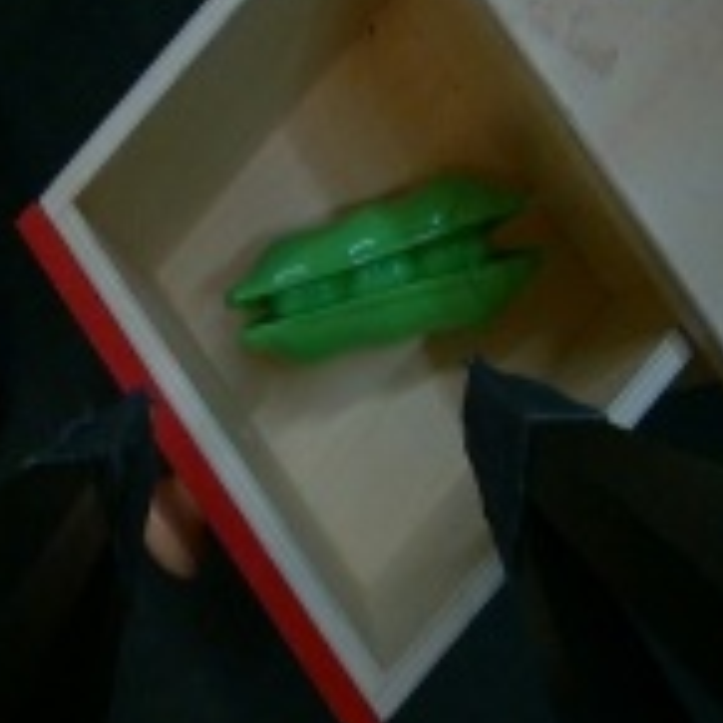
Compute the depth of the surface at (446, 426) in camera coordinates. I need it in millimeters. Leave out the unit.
260
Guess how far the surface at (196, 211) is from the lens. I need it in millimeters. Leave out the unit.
253
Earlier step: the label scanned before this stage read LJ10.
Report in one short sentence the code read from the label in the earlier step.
The label read LJ10.
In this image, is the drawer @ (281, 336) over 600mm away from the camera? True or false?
false
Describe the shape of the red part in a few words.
A long, straight, narrow strip
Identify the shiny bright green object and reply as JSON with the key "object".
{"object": "toy pea pod"}
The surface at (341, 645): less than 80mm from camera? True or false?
false
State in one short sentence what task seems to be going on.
The gripper seems to be putting a toy pea pod into an open drawer or taking it out.
